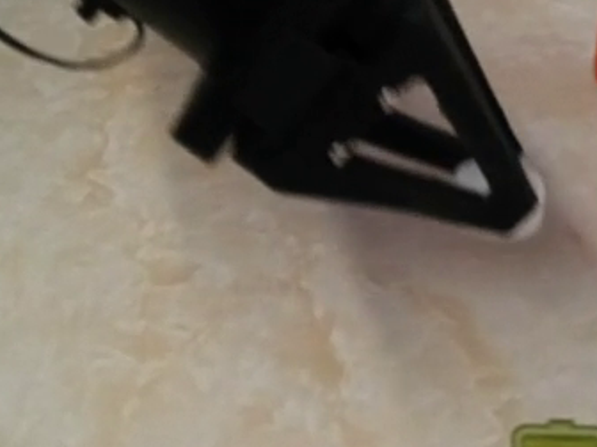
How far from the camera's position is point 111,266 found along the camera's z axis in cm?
34.8

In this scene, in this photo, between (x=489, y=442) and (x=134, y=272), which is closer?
(x=489, y=442)

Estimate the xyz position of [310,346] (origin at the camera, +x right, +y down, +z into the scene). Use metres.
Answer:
(0.004, 0.042, 0.310)

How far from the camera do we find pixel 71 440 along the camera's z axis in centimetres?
28.6

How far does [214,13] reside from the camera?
9.14 inches

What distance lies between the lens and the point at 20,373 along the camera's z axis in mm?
309

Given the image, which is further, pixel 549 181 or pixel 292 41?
pixel 549 181

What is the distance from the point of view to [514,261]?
33.5cm

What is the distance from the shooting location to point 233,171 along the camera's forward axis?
38.9 cm

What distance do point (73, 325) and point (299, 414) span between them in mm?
93

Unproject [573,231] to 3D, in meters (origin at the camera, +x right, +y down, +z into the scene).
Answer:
(0.108, 0.003, 0.346)

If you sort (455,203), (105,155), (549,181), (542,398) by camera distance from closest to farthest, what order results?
(455,203) → (542,398) → (549,181) → (105,155)

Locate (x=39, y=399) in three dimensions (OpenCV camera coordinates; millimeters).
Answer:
(-88, 59, 299)

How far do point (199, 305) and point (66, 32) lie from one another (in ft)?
0.79

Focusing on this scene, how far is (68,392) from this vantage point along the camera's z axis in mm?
301

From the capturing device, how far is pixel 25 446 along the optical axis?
285 millimetres

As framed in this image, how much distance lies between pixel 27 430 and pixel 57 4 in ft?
1.04

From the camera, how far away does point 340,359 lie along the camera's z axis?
1.000 ft

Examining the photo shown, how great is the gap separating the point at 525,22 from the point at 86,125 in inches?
9.36

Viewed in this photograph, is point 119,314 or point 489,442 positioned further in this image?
point 119,314

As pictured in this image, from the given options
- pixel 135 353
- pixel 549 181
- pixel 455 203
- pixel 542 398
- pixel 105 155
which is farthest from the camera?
pixel 105 155

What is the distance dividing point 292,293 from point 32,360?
0.10m

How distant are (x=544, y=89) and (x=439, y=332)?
0.556 ft
